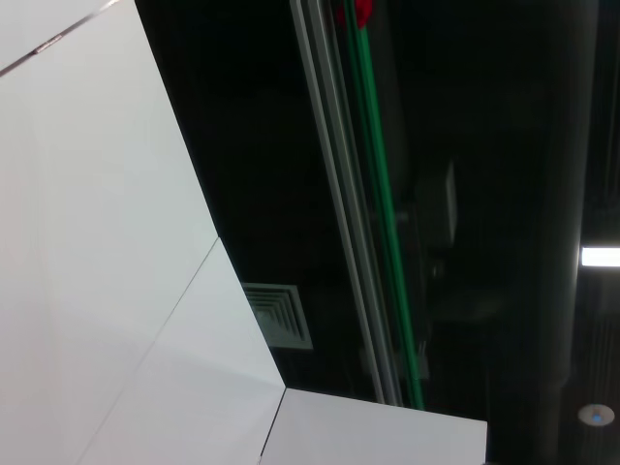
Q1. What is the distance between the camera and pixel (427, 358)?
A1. 3.60 metres.

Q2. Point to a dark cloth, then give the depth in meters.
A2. No dark cloth visible.

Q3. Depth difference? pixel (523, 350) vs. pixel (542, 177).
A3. 0.82 metres.

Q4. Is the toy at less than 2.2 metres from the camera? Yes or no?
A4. Not in view.

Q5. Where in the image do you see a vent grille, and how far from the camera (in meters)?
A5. (282, 314), 3.41 metres

